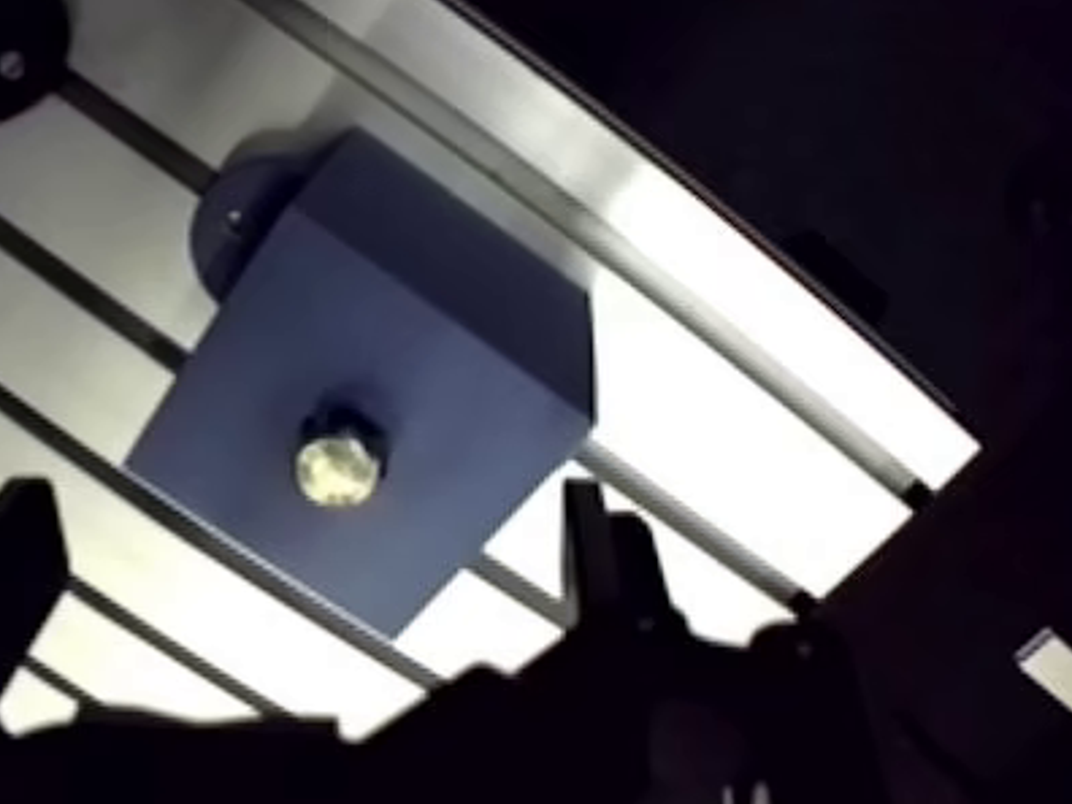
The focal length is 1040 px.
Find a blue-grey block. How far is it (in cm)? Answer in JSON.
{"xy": [396, 318], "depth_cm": 19.9}
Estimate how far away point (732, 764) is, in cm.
11.6
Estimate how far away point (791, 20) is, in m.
1.072
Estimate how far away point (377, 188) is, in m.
0.227
